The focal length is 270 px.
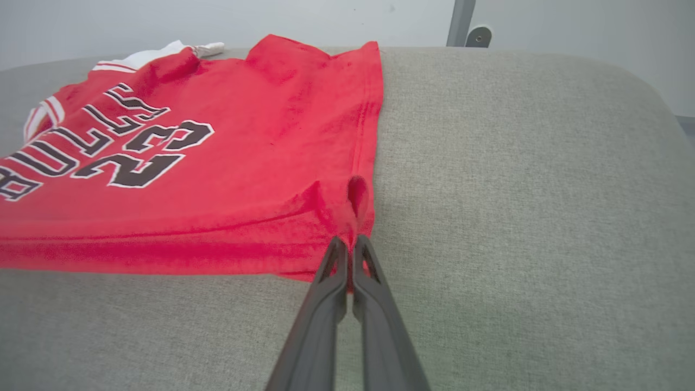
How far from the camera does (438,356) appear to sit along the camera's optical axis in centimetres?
15.9

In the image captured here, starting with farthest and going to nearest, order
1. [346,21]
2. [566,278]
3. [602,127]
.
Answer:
[346,21] → [602,127] → [566,278]

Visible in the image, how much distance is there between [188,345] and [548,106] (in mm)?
361

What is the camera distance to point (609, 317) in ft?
0.53

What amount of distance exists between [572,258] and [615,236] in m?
0.04

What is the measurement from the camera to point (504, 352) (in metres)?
0.16

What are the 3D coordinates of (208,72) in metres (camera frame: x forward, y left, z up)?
(0.302, 0.158, 0.141)

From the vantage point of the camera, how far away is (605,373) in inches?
5.83

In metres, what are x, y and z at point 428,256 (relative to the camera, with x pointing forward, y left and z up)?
(0.187, -0.057, -0.042)

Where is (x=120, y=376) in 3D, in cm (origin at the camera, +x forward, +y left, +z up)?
(17.3, 15.3, -12.2)

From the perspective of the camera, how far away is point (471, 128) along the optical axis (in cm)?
23.9

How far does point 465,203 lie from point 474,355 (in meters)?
0.10

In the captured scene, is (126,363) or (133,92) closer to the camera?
(126,363)

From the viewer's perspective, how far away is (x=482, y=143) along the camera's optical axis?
9.06 inches

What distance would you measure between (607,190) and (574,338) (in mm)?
120

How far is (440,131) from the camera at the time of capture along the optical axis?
240mm

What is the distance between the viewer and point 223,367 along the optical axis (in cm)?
16.8

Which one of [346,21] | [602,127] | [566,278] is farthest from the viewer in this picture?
[346,21]

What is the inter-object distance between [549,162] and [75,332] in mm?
390

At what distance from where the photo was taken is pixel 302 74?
0.869 feet

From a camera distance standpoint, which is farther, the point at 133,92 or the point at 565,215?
the point at 133,92

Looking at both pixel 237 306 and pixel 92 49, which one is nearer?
pixel 237 306

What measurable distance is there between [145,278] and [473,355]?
23.2 cm
